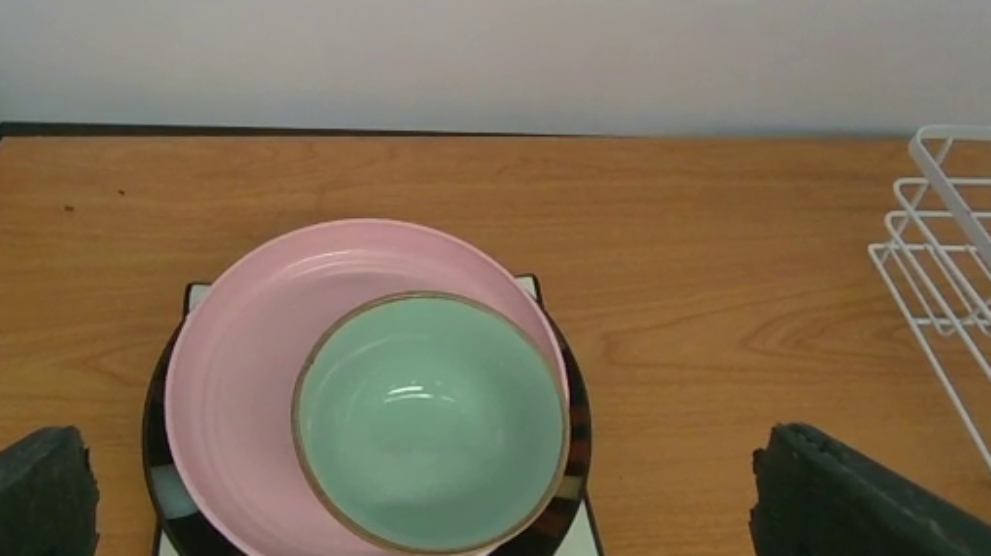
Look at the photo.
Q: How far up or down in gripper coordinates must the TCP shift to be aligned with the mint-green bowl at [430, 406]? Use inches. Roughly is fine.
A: down: 7
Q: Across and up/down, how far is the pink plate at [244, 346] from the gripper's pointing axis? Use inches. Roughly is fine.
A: left: 4 and down: 7
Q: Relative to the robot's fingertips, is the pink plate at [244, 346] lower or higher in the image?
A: higher
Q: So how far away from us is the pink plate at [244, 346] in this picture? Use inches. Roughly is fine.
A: 16
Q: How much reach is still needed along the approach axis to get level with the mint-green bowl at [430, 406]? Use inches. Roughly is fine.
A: 9
